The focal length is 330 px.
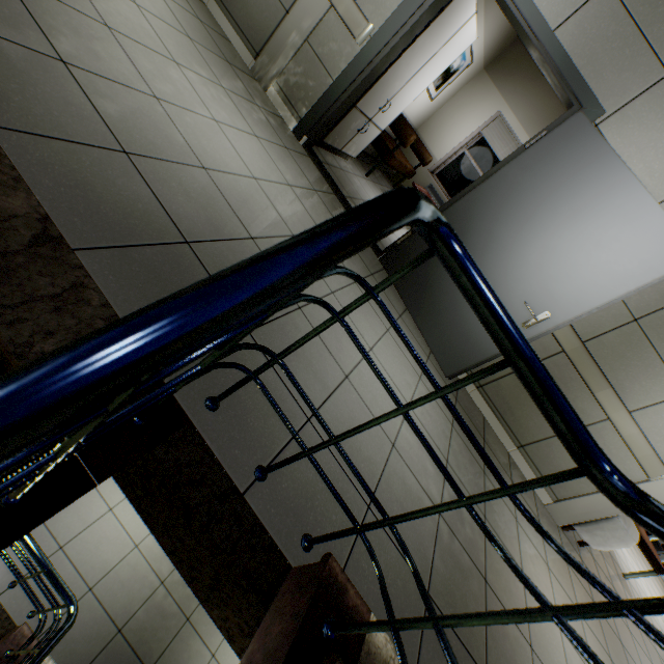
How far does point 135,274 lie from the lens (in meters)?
1.25

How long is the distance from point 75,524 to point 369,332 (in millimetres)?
3638

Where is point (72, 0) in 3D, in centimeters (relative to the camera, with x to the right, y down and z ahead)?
(-143, -182, 182)

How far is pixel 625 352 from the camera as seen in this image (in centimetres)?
308

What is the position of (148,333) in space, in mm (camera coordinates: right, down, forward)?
(-182, 2, 330)

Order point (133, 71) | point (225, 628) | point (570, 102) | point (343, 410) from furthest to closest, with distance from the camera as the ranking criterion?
1. point (570, 102)
2. point (133, 71)
3. point (343, 410)
4. point (225, 628)

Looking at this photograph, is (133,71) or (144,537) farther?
(144,537)

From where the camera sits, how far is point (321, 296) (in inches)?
89.3

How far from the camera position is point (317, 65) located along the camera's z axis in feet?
11.2

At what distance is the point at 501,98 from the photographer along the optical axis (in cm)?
682

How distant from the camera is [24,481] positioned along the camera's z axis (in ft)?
2.35

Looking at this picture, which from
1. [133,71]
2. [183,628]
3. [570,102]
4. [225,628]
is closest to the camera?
[225,628]

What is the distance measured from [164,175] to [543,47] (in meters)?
3.15

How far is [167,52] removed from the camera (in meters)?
2.38

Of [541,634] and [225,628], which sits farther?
[541,634]

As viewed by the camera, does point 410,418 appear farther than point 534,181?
No

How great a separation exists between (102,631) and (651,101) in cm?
661

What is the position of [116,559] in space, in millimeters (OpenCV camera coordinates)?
(-2282, 2414, 3520)

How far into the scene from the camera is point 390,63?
3.55 m

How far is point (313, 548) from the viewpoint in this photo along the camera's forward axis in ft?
4.04

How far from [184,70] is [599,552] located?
727 cm

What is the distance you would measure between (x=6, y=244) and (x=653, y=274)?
3665 millimetres

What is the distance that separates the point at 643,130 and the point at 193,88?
11.4 feet
